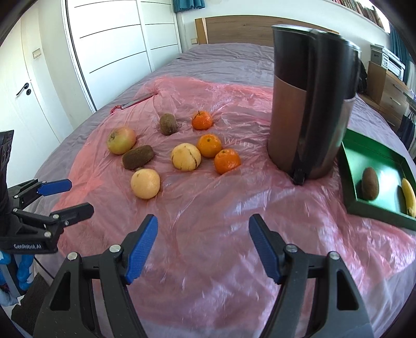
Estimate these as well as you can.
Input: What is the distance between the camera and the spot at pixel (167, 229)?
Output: 20.1 cm
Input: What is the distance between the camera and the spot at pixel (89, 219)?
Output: 20.8 cm
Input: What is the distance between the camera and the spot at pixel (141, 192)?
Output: 24.2 cm
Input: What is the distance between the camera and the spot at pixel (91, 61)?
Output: 66.3 cm
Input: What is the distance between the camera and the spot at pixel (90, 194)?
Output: 25.0 cm
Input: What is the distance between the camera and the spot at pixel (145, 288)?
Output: 14.0 cm
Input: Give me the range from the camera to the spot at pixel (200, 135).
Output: 32.6 cm
